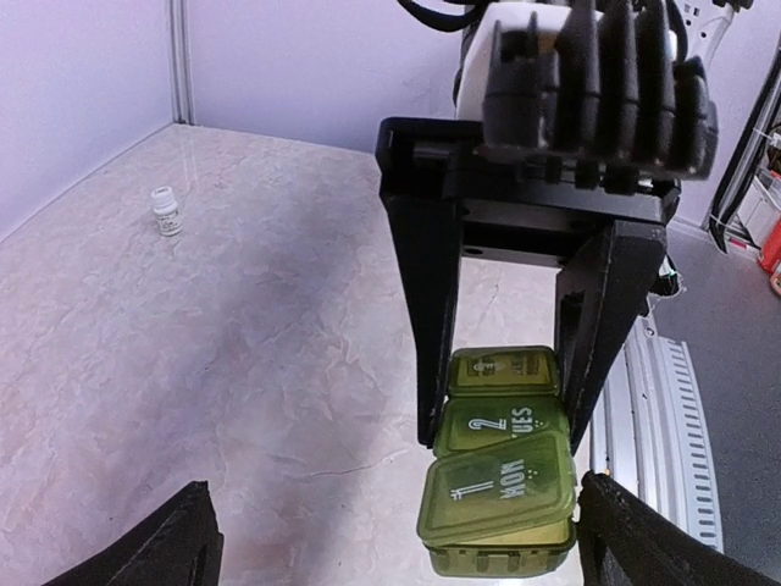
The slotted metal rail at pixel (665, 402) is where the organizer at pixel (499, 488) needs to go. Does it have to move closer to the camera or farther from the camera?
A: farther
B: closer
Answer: A
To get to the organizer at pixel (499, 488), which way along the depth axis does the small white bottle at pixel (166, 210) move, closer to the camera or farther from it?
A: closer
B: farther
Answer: A
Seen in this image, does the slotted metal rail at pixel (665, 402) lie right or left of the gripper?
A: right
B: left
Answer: A
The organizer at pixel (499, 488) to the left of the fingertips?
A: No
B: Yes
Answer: A
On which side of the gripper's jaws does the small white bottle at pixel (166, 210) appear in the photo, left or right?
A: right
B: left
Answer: B
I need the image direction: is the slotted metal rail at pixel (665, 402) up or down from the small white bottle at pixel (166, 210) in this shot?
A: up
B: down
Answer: B
